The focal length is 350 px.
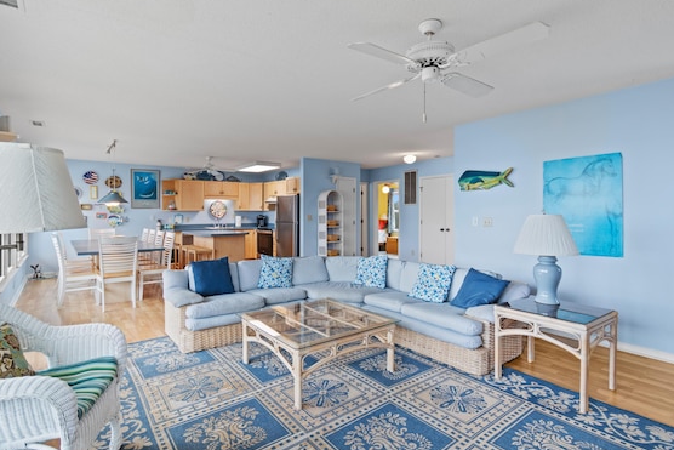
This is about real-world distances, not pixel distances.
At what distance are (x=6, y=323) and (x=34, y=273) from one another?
21.8ft

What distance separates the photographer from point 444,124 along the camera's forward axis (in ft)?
15.5

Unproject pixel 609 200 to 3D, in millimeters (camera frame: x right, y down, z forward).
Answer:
(2683, -240, 3542)

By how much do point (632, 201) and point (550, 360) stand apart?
66.9 inches

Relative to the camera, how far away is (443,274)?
3.67 metres

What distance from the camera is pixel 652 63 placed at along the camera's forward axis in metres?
2.88

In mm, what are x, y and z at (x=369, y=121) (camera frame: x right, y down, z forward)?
(411, -1329, 4551)

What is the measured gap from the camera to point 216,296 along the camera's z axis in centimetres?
372

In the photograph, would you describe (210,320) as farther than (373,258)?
No

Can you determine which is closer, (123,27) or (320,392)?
(123,27)

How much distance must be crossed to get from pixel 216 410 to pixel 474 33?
3054 mm

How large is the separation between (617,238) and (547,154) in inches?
43.4

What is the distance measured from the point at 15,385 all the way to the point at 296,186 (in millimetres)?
6779

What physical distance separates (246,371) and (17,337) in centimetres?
158

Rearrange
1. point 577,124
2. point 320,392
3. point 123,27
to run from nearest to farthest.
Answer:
point 123,27, point 320,392, point 577,124

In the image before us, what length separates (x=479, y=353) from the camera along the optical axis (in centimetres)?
289

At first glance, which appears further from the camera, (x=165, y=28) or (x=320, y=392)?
(x=320, y=392)

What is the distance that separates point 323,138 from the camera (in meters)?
5.49

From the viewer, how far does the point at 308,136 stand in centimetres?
534

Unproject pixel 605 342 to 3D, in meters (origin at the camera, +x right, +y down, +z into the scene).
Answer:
(2.66, 1.16, 3.57)

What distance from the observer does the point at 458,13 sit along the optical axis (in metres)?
2.12

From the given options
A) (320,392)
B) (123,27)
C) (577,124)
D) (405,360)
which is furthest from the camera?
(577,124)

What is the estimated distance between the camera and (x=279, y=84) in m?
3.22
